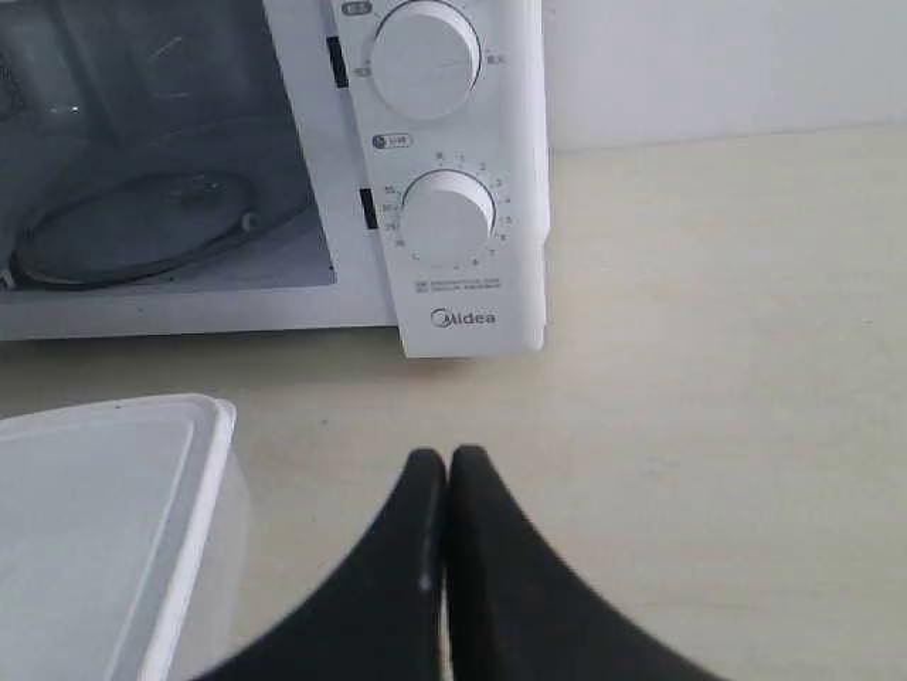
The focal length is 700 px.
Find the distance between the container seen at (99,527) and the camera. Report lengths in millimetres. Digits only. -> 307
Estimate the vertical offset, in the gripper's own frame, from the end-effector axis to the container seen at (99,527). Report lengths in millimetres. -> 123 down
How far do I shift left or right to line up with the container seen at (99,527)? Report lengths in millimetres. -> 150 left
